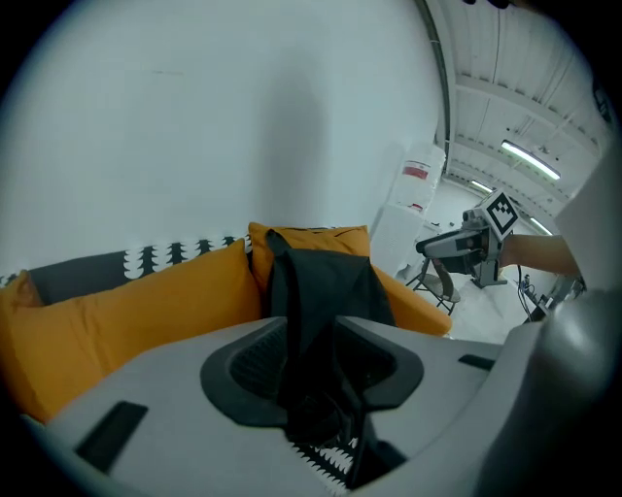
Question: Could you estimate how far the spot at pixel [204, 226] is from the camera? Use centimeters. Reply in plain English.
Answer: Relative to the camera, the spot at pixel [204, 226] sits at a depth of 33.9 centimeters.

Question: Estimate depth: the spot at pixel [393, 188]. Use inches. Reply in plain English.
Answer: The camera is separated from the spot at pixel [393, 188] by 40.5 inches.

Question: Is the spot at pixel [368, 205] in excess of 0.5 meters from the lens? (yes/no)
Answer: Yes

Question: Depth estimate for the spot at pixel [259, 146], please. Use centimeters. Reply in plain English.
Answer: The range from the camera to the spot at pixel [259, 146] is 33.6 centimeters.

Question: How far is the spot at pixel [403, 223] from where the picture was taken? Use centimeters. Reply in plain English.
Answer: The camera is separated from the spot at pixel [403, 223] by 93.9 centimeters.

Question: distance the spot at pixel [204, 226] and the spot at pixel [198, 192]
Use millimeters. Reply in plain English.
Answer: The estimated distance from the spot at pixel [198, 192] to the spot at pixel [204, 226] is 91 millimeters.

